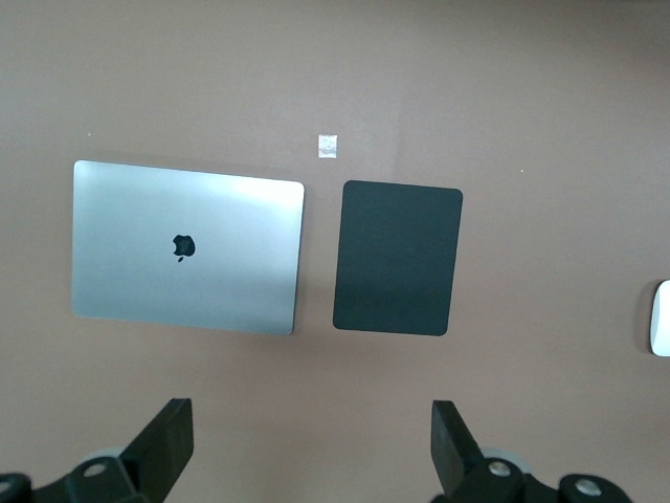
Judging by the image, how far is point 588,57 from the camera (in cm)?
53.0

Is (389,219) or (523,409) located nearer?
(389,219)

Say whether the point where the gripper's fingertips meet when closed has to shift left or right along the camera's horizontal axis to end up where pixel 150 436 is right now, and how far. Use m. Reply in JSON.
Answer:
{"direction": "left", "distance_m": 0.047}

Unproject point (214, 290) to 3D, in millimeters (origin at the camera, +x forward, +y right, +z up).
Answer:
(557, -170, -48)

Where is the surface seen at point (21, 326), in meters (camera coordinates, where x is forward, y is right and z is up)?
(0.568, -0.447, -0.099)

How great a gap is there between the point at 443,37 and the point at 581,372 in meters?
0.511

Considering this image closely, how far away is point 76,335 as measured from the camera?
57.1 centimetres

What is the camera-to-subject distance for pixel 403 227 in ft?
1.829

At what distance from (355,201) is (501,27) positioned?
29.5 cm

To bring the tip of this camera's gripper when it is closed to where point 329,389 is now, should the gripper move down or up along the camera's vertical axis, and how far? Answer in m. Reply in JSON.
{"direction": "down", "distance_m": 0.131}

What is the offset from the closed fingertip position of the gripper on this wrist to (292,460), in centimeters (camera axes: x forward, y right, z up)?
(43.9, -5.8, -24.3)

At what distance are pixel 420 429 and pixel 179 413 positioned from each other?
53.4cm

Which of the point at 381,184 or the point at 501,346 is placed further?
the point at 501,346

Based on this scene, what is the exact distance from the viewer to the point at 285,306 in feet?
1.842

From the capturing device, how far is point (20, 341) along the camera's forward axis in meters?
0.570

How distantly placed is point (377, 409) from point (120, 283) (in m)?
0.404

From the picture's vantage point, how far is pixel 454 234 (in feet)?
1.838

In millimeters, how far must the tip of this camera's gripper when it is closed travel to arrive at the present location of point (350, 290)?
406

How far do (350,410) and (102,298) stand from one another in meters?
0.385

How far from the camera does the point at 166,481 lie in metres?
0.130

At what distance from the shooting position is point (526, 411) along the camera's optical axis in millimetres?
599

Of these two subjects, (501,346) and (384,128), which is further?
(501,346)

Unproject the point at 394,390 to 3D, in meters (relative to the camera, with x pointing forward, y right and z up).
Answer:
(0.591, 0.081, -0.196)

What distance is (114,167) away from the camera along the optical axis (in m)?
0.532

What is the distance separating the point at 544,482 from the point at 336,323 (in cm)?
40.9
